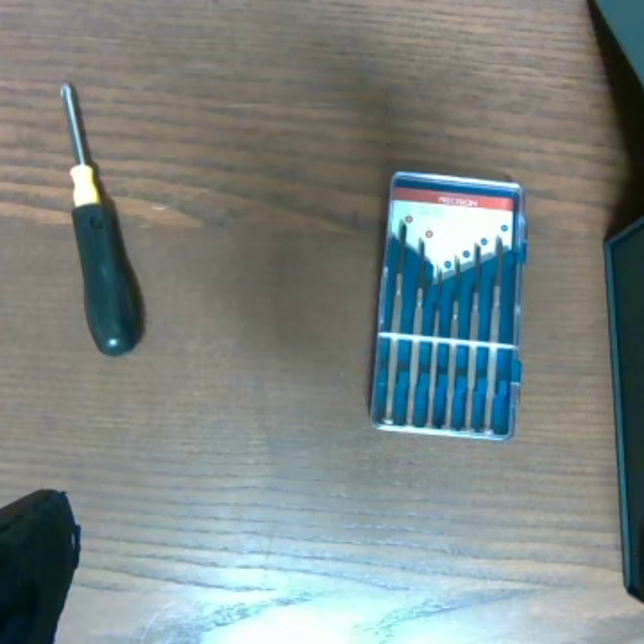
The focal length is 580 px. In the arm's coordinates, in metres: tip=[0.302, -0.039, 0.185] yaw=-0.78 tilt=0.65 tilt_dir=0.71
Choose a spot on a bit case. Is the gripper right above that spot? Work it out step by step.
Bit case: at (448, 342)
Going straight down, the gripper lands at: (334, 464)
Gap right in the image ~ 0.055 m
Gap up in the image ~ 0.061 m
Image right, in the arm's axes = (cos(yaw), sin(yaw)) = (cos(-0.78), sin(-0.78)) = (0.711, -0.703)
Image up, in the arm's axes = (-sin(yaw), cos(yaw)) = (0.703, 0.711)
Move = gap right * image right + gap up * image up = 0.055 * (0.711, -0.703) + 0.061 * (0.703, 0.711) = (0.082, 0.005) m
New position = tip + move = (0.302, -0.039) + (0.082, 0.005) = (0.384, -0.034) m
Distance to move = sqrt(0.082**2 + 0.005**2) = 0.082 m
Lined up (within 0.02 m)? 0.082 >= 0.02, so no
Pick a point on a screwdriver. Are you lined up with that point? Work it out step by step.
Screwdriver: at (113, 310)
Going straight down, the gripper lands at: (334, 464)
Gap right in the image ~ -0.106 m
Gap up in the image ~ 0.072 m
Image right, in the arm's axes = (cos(yaw), sin(yaw)) = (cos(-0.78), sin(-0.78)) = (0.711, -0.703)
Image up, in the arm's axes = (-sin(yaw), cos(yaw)) = (0.703, 0.711)
Move = gap right * image right + gap up * image up = -0.106 * (0.711, -0.703) + 0.072 * (0.703, 0.711) = (-0.025, 0.126) m
New position = tip + move = (0.302, -0.039) + (-0.025, 0.126) = (0.277, 0.087) m
Distance to move = sqrt((-0.025)**2 + 0.126**2) = 0.128 m
Lined up (within 0.02 m)? 0.128 >= 0.02, so no
